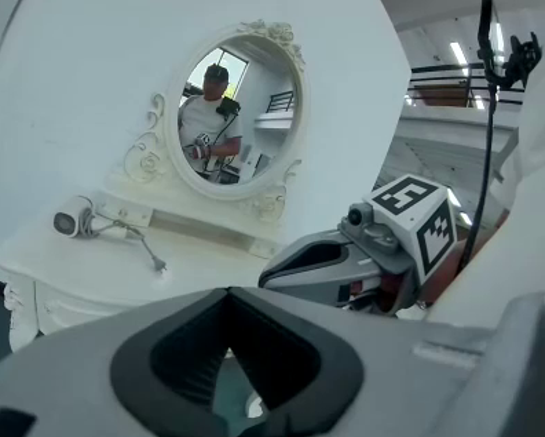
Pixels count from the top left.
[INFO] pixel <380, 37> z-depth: 34.2 inches
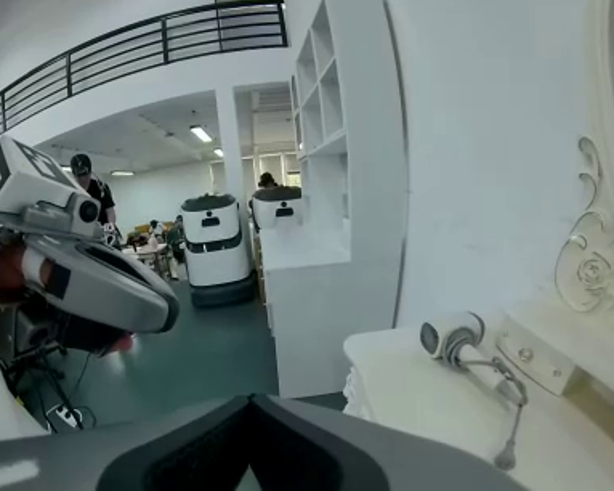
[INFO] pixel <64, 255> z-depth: 3.5 inches
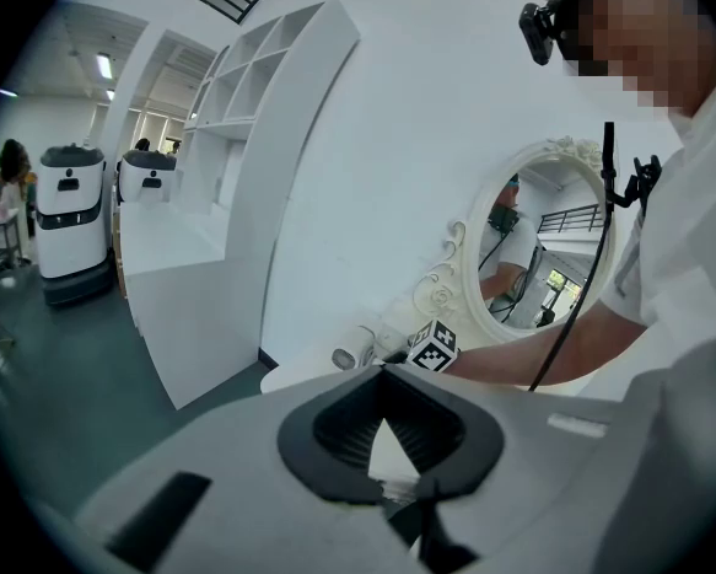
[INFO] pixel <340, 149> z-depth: 24.5 inches
